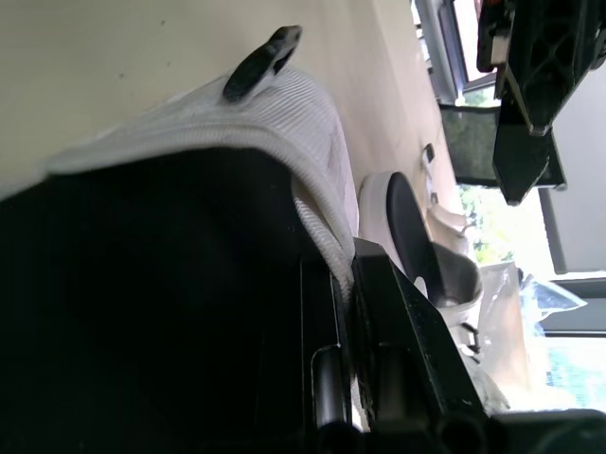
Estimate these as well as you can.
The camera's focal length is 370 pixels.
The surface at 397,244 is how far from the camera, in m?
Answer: 0.239m
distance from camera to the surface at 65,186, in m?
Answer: 0.084m
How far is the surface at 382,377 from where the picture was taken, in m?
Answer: 0.060m
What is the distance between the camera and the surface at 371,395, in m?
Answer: 0.063m
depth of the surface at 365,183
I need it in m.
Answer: 0.268m
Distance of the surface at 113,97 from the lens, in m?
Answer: 0.104m
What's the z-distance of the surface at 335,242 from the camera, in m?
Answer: 0.073m
